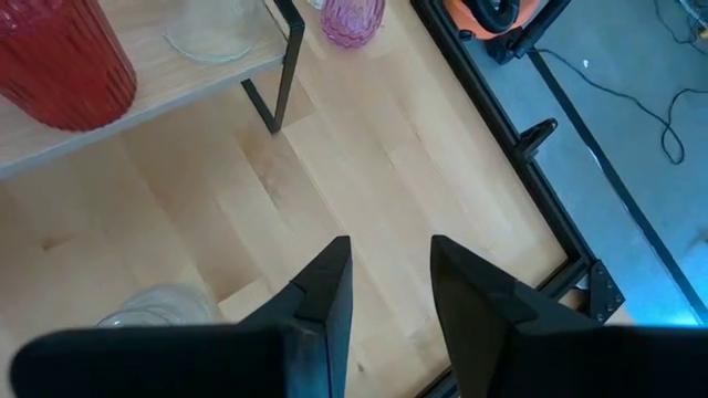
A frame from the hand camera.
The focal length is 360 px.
What's the camera depth reading for the point at column 235, row 91? Roughly is fine. Write numbers in words. Three hundred eighty-four millimetres.
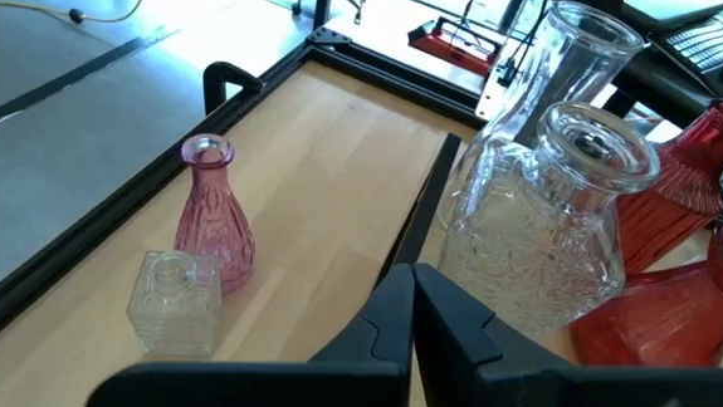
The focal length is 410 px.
What's the camera depth reading for the point at column 332, row 96? Roughly is fine. Write numbers in words. Six hundred eleven millimetres.
